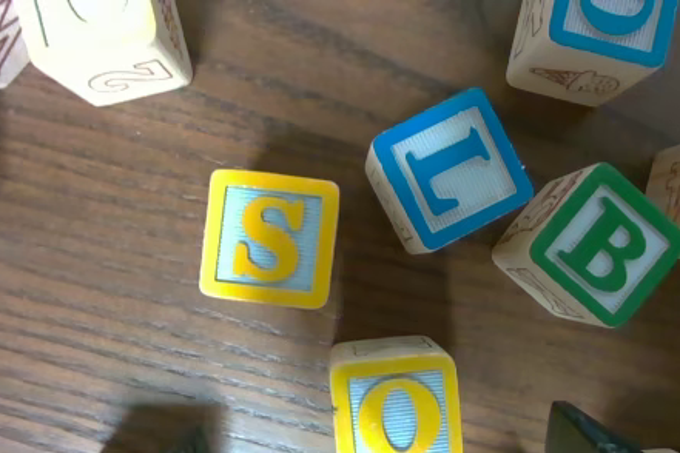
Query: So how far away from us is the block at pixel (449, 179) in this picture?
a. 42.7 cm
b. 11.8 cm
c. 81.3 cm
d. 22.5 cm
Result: b. 11.8 cm
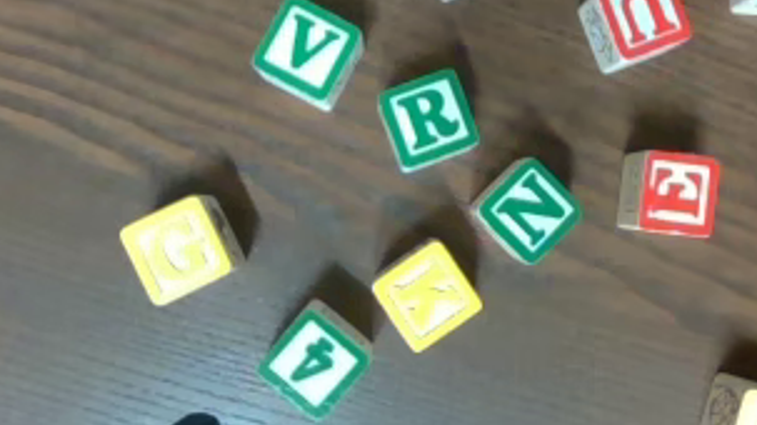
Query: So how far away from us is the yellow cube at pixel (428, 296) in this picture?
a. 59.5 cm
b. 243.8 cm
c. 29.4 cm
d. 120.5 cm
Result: c. 29.4 cm
